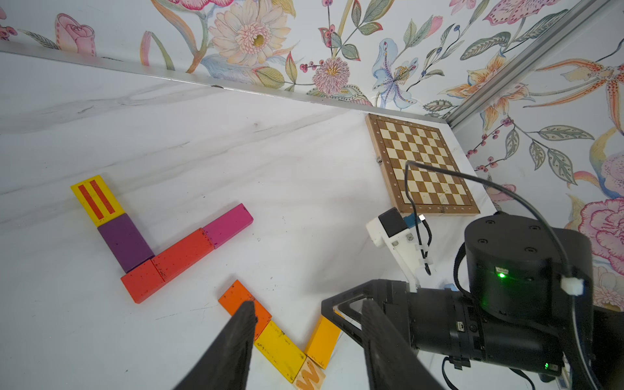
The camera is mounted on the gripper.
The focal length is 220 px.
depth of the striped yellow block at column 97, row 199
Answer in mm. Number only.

251

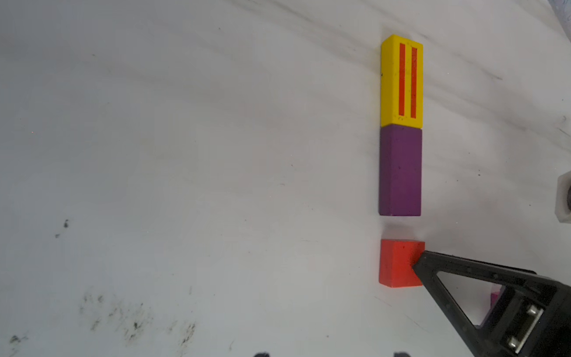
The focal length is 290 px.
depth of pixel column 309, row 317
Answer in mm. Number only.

182

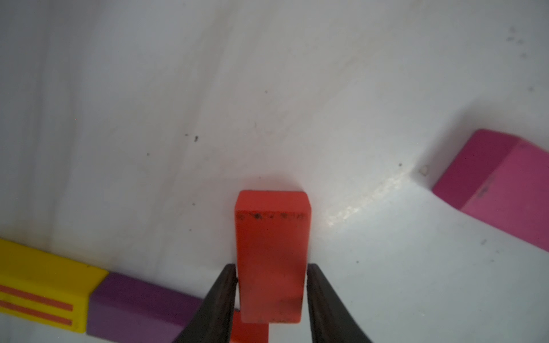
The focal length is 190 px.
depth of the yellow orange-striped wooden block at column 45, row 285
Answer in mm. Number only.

90

